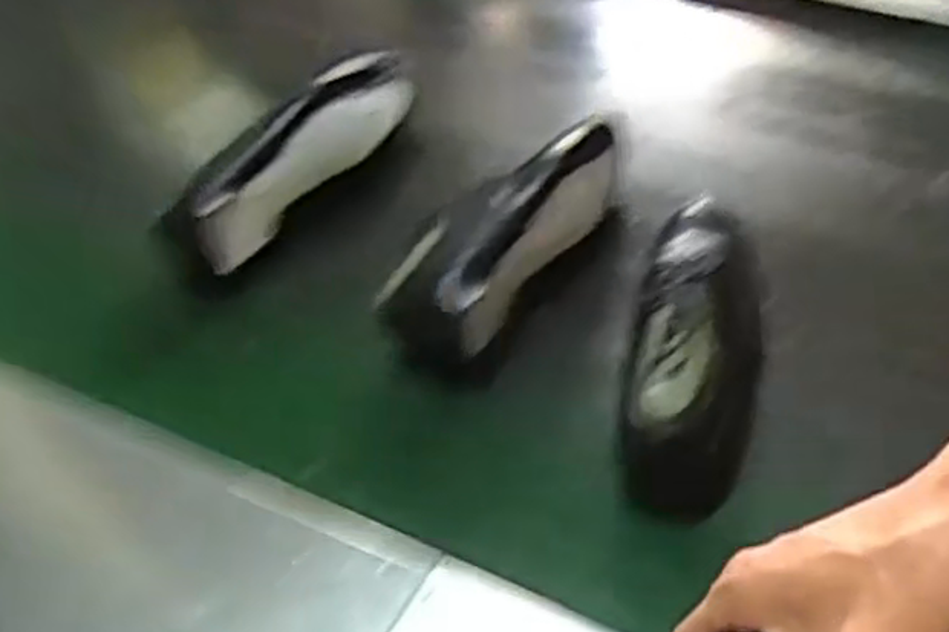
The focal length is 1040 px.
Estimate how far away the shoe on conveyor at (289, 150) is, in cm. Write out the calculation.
Edges: (183, 253), (403, 61)
Actual size ≈ 25.8 cm
Apparent size = √((403 - 183)² + (253 - 61)²) = 292 px
Depth = focal length × actual size / apparent size = 1040 × 25.8 / 292 = 91.9 cm
